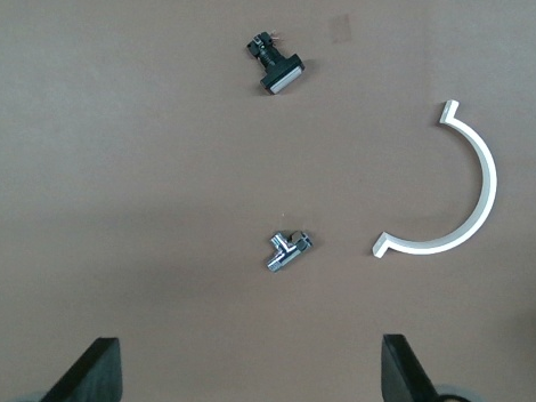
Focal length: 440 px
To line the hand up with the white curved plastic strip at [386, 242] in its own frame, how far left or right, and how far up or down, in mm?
right: 129 millimetres, down: 41 millimetres
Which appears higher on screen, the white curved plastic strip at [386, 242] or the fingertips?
the white curved plastic strip at [386, 242]
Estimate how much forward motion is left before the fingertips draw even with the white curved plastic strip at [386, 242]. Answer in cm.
33.9 centimetres
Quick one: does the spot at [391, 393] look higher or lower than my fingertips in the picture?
lower
